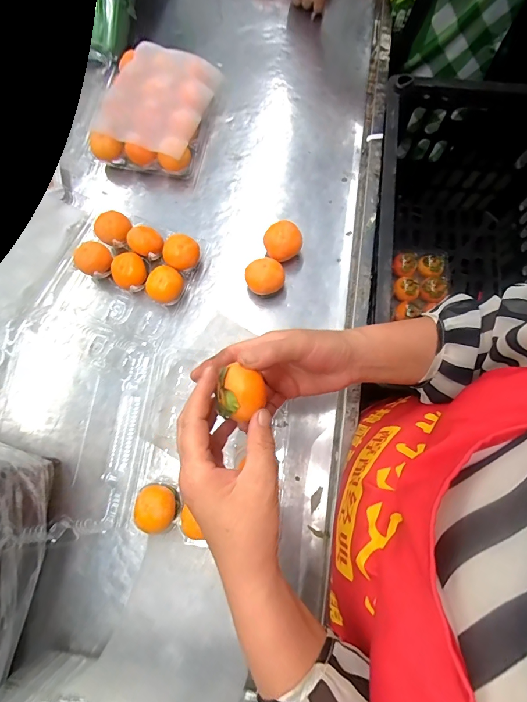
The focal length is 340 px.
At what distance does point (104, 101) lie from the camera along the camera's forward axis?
53.1 centimetres

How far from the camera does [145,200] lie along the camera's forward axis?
1.751 feet

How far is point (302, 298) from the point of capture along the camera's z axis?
0.488 meters

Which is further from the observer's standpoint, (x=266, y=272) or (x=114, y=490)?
(x=266, y=272)

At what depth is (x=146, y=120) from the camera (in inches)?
20.34

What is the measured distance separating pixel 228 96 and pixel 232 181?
0.549ft

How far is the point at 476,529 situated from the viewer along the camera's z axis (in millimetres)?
176

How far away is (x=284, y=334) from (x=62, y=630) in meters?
0.428

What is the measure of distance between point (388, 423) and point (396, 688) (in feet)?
0.703

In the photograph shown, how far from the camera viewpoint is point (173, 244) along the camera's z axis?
0.466 metres

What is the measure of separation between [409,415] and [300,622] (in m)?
0.201

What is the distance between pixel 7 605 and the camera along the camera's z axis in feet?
1.062

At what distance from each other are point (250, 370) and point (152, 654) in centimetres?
33.8

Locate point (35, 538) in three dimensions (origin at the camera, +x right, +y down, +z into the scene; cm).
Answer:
(-21.6, 17.8, 32.2)

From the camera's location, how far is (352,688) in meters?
0.219

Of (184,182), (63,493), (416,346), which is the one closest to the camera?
(416,346)

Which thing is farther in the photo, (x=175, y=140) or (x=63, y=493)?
(x=175, y=140)

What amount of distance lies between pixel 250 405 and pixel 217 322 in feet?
0.773

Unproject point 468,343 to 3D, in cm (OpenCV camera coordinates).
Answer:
(18.3, -0.6, 30.3)

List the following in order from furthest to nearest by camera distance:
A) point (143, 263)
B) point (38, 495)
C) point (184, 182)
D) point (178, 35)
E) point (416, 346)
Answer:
point (178, 35) → point (184, 182) → point (143, 263) → point (38, 495) → point (416, 346)

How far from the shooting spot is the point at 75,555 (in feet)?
1.335

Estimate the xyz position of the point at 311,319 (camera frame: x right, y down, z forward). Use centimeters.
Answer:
(6.8, -4.4, 48.0)
